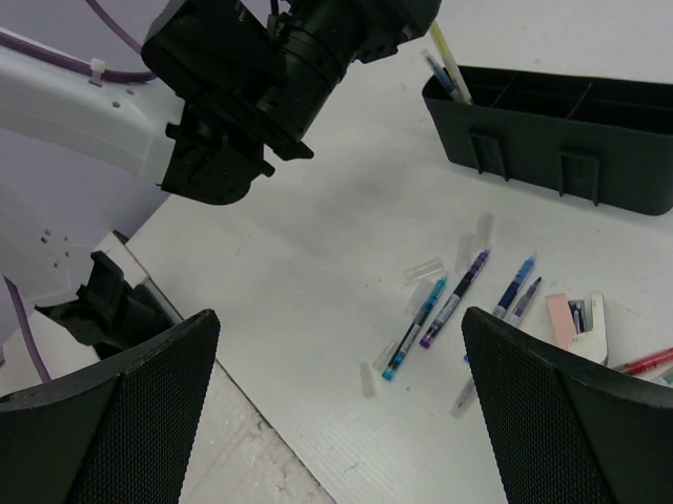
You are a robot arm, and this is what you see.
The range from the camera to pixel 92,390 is 76 millimeters.
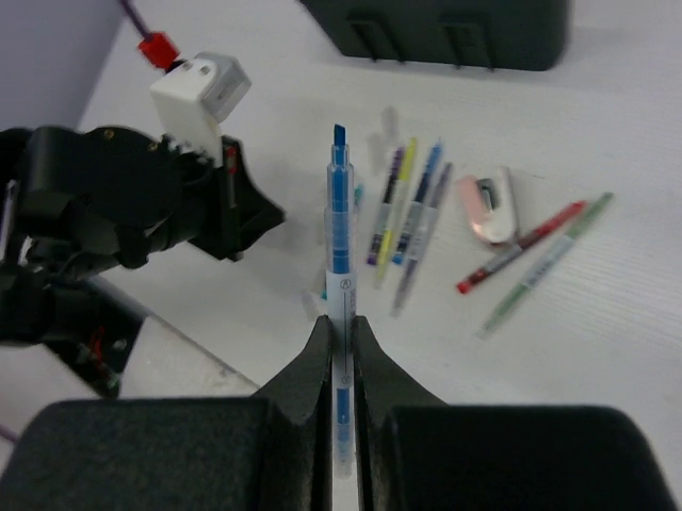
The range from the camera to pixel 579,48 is 342 millimeters.
